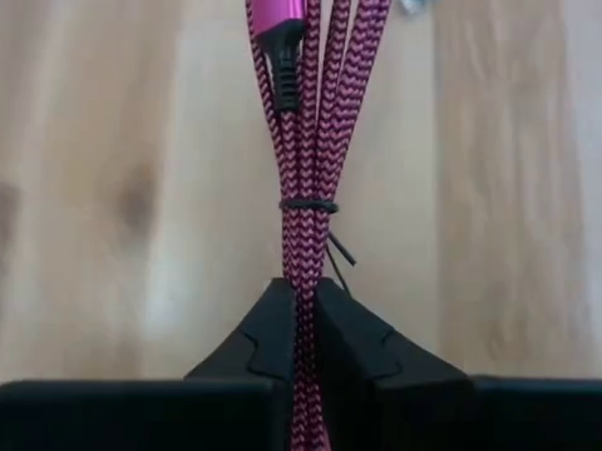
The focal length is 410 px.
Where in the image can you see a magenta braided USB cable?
(304, 150)

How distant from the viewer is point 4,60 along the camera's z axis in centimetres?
12.8

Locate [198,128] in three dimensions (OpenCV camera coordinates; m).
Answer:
(-0.033, -0.031, 0.129)

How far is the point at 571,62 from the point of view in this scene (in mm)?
145

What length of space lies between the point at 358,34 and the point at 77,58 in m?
0.096

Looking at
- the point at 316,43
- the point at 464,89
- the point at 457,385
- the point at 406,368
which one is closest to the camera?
the point at 457,385

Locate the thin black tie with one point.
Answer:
[314, 204]

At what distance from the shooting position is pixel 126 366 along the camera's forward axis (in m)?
0.112

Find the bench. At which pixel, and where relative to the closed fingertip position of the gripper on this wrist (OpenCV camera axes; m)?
(52, 226), offset (-0.077, -0.020, 0.009)

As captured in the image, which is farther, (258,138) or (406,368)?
(258,138)

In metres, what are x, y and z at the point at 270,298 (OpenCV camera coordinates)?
(-0.007, 0.016, 0.091)

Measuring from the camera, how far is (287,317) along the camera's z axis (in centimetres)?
8.1

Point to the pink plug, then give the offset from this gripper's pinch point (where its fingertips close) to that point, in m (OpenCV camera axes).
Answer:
(276,19), offset (-0.006, -0.068, -0.016)

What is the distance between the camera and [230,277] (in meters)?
0.120

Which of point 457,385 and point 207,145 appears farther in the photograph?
point 207,145

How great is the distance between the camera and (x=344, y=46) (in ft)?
0.318

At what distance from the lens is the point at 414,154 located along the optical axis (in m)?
0.133

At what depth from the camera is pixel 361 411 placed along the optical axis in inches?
2.52

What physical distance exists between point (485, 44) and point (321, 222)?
0.313 feet

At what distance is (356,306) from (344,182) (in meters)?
0.051
